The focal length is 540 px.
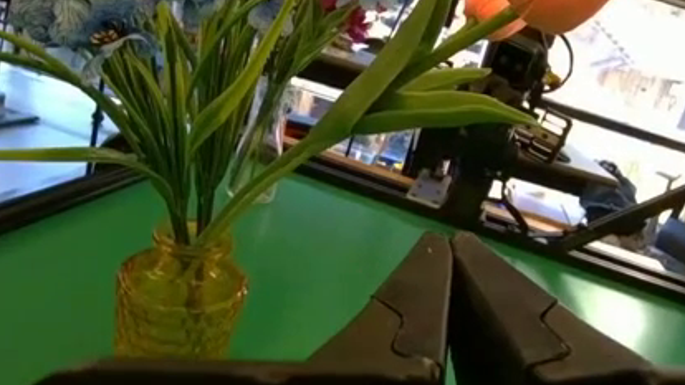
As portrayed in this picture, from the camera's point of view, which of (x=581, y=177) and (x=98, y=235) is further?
(x=581, y=177)

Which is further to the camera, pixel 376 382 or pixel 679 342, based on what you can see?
pixel 679 342

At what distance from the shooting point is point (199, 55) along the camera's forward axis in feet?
0.835

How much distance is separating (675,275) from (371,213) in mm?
467

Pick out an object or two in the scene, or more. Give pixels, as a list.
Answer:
- yellow glass vase [179, 298]

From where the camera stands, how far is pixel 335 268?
1.807 ft

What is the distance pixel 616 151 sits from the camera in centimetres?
340.6

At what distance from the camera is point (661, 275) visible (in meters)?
0.748

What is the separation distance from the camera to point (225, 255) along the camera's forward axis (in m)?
0.347

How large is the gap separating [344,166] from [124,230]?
39.6 cm

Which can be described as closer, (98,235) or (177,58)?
(177,58)

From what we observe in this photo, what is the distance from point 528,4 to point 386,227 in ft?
1.833

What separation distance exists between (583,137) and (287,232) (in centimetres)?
332.1

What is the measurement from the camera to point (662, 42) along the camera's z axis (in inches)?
125.24

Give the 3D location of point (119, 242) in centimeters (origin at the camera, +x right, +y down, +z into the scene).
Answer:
(-19.4, 4.3, 49.4)

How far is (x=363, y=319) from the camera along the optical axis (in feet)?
0.229

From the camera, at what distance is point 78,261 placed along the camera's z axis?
44.9 cm

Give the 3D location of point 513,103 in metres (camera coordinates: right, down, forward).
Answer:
(0.185, -0.097, 0.560)
